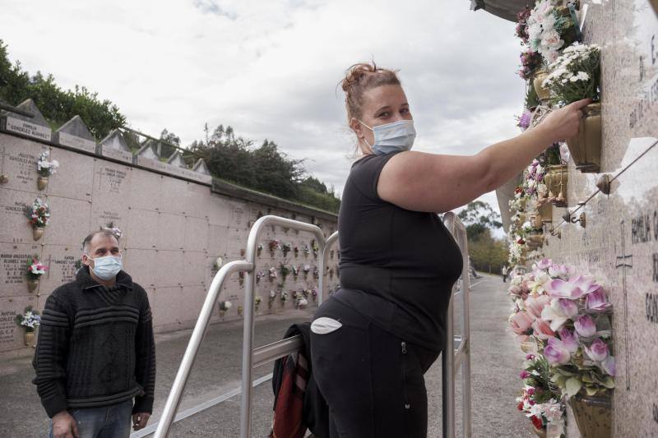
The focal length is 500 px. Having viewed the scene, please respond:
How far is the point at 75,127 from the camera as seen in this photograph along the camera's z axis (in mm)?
8391

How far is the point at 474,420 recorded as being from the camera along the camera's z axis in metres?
4.61

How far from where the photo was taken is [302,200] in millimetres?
21469

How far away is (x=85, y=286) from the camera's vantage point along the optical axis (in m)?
2.98

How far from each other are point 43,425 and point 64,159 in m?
5.05

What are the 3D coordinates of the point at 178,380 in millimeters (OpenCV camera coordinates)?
(-402, 429, 1332)

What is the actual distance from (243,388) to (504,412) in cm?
398

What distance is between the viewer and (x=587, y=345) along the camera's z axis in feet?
6.07

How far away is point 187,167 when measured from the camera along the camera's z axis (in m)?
11.6

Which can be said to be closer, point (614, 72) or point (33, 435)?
point (614, 72)

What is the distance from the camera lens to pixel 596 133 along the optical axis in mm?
1872

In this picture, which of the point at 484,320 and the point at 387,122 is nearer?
the point at 387,122

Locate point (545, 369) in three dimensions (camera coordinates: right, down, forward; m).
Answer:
(1.17, 0.81, 2.69)

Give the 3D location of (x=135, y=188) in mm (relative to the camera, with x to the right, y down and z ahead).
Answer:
(-3709, -583, 9578)

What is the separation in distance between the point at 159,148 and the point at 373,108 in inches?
402

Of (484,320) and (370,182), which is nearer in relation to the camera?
(370,182)

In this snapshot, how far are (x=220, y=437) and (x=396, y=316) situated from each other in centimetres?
330

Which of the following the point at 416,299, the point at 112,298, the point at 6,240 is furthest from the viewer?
the point at 6,240

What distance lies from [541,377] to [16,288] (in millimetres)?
7199

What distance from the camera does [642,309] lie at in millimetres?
1441

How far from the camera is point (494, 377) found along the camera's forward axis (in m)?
6.29

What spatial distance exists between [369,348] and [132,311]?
2.18 metres

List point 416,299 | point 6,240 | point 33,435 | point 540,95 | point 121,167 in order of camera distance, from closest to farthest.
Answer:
point 416,299, point 540,95, point 33,435, point 6,240, point 121,167
